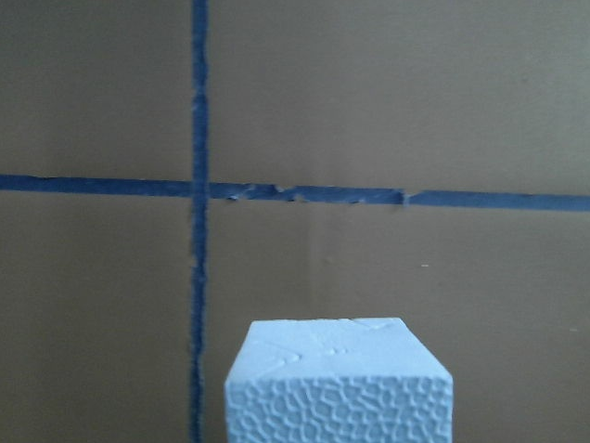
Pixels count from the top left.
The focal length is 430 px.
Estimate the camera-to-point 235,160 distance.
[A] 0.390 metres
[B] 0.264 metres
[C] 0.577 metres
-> B
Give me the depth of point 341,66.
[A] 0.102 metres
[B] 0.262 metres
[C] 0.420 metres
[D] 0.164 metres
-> B
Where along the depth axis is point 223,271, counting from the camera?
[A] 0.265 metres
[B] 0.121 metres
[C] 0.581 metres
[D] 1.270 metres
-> A
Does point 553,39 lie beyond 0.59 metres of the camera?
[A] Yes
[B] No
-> B
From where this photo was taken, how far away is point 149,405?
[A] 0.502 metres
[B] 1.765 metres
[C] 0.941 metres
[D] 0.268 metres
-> D
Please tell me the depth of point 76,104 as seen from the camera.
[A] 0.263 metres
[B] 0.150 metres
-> A
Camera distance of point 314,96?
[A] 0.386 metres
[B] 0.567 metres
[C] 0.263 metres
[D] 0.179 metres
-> C
